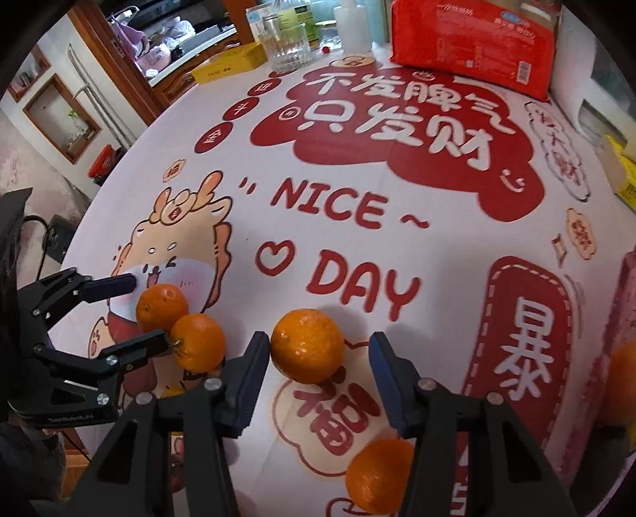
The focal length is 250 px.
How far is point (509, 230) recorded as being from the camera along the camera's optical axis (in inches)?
5.65

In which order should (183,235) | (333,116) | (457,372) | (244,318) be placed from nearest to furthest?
(457,372)
(244,318)
(183,235)
(333,116)

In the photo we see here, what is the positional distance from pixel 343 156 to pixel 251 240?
109 mm

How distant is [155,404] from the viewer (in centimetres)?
6.0

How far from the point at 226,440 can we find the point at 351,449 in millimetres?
85

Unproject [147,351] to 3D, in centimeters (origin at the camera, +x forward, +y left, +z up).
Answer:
(12.2, 11.0, -5.0)

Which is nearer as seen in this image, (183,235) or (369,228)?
(369,228)

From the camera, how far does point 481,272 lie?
0.139 m

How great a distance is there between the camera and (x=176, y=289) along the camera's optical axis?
0.162 m

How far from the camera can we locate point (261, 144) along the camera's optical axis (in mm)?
230

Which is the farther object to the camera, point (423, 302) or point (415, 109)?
point (415, 109)

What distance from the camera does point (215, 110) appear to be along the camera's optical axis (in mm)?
301

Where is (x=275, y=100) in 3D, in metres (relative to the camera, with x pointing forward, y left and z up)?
(0.268, 0.059, 0.237)

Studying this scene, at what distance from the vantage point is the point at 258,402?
0.138m

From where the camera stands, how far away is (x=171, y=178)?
0.819ft

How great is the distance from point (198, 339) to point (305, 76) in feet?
1.272

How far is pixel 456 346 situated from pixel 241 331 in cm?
14.1

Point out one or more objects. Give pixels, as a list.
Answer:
- orange [622,381]
- pink fruit plate [626,301]
